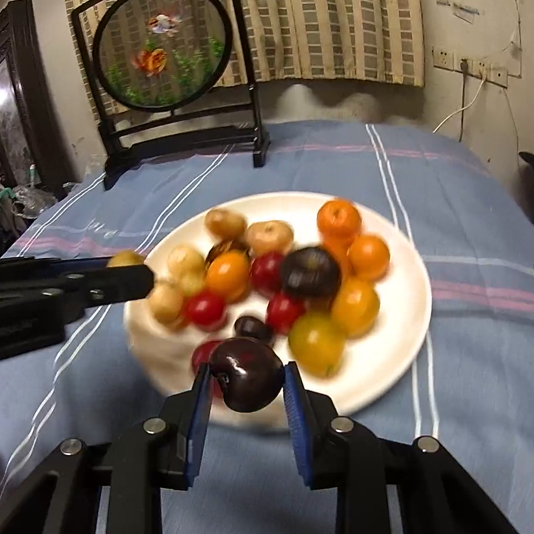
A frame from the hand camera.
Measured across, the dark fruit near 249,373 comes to 2.6 cm.
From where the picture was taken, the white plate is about 18.4 cm away.
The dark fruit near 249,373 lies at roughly 10.9 cm from the camera.
